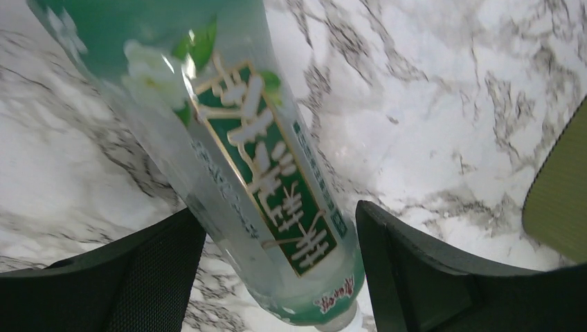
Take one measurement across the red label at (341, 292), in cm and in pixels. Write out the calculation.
True size ≈ 1.8 cm
Endpoints: (320, 308), (354, 283)
Size in pixels = √((354 - 320)² + (308 - 283)²) = 42 px
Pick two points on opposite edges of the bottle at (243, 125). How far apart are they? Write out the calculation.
True size ≈ 5.1 cm
Endpoints: (169, 182), (290, 90)
Size in pixels = √((290 - 169)² + (182 - 90)²) = 152 px
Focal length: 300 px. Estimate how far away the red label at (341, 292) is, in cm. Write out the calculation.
Distance from the camera = focal length · true size / size in pixels = 300 · 1.8 / 42 = 12.9 cm
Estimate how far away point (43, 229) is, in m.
0.14
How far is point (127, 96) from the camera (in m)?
0.08
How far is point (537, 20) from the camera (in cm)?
20.2
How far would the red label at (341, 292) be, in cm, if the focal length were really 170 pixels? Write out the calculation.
Distance from the camera = focal length · true size / size in pixels = 170 · 1.8 / 42 = 7.3 cm
